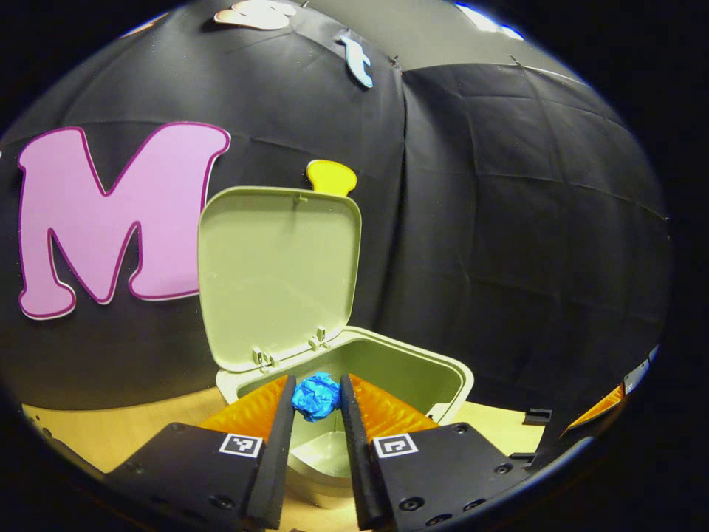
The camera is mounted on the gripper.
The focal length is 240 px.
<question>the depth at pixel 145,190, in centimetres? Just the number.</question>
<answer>20</answer>
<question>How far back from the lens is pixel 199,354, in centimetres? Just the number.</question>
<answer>33</answer>
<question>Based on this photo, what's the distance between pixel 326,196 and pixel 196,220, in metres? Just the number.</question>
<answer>0.20</answer>
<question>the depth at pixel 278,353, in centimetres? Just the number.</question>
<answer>24</answer>
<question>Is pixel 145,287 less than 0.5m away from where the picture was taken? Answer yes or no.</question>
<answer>yes</answer>
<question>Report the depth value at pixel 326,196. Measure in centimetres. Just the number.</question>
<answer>24</answer>
